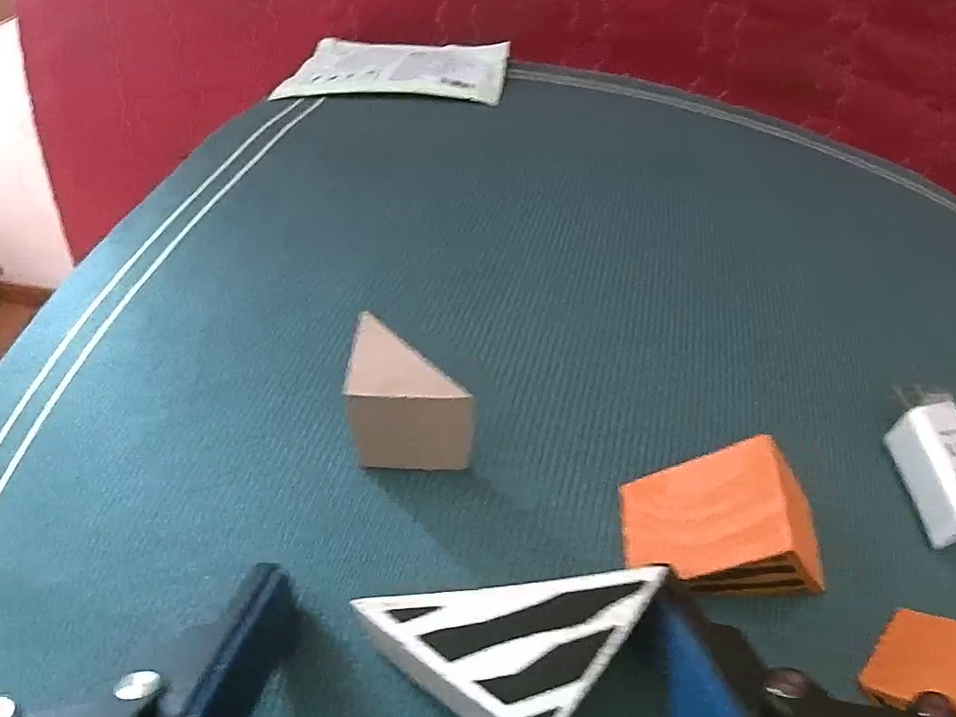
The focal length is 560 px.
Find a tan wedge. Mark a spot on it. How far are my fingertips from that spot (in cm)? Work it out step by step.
Where the fingertips would meet: at (466, 563), depth ≈ 13.1 cm
Tan wedge: at (406, 411), depth ≈ 12.4 cm
Forward = object depth - fingertip depth = 12.4 - 13.1 = -0.7 cm
Right of the fingertips ≈ -1.3 cm
Down from the fingertips ≈ -3.6 cm
Straight-line distance = √(forward² + right² + down²) = √((-0.7)² + (-1.3)² + (-3.6)²) = 3.9 cm
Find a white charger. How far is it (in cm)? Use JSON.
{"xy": [945, 474], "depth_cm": 12.0}
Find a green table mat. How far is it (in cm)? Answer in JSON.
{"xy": [555, 256], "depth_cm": 20.1}
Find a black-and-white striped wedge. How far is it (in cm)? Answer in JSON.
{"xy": [519, 646], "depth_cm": 9.2}
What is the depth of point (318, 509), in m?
0.14
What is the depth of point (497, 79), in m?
0.32
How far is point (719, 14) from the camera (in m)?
0.30
